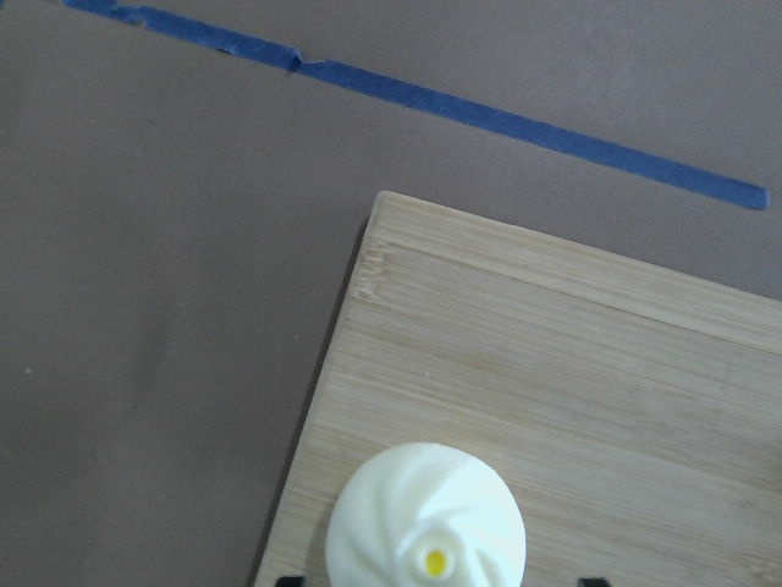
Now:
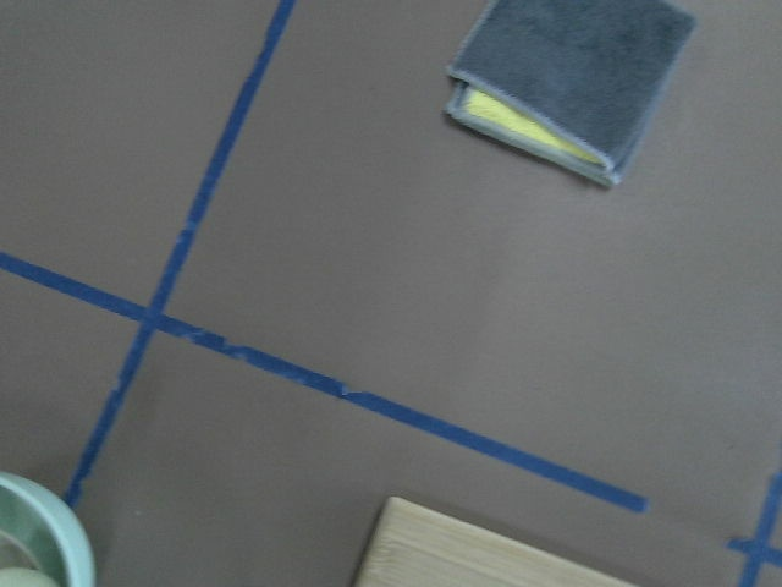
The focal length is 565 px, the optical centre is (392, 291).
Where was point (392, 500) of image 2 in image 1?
[382, 193]
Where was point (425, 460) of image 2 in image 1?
[429, 150]
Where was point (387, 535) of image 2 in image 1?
[379, 235]
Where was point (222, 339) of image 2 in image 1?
[112, 0]
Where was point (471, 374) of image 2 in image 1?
[486, 32]
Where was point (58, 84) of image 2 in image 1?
out of view
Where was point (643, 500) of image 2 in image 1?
[760, 193]
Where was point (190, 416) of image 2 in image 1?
[61, 105]
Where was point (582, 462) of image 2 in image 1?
[663, 143]
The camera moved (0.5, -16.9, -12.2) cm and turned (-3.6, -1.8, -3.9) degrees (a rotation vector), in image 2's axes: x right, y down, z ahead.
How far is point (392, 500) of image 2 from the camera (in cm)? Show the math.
Same point in image 1: (382, 193)
Lens distortion: small
Corrected for the turn = (382, 193) rotated by (3.6, 1.8, 3.9) degrees = (408, 156)
Parallax in y = 156 - 500 = -344 px
Pixels from centre = 156 - 291 = -135 px
Depth = (focal length × move down - pixels from centre × move ahead) / parallax = (565 × (-16.9) - (-135) × (-12.2)) / (-344) = (-9548.5 - 1647) / (-344) = -11195.5 / (-344) = 32.5 cm
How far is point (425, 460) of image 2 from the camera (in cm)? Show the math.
Same point in image 1: (429, 150)
Lens distortion: small
Corrected for the turn = (429, 150) rotated by (3.6, 1.8, 3.9) degrees = (459, 115)
Parallax in y = 115 - 460 = -345 px
Pixels from centre = 115 - 291 = -176 px
Depth = (focal length × move down - pixels from centre × move ahead) / parallax = (565 × (-16.9) - (-176) × (-12.2)) / (-345) = (-9548.5 - 2147.2) / (-345) = -11695.7 / (-345) = 33.9 cm
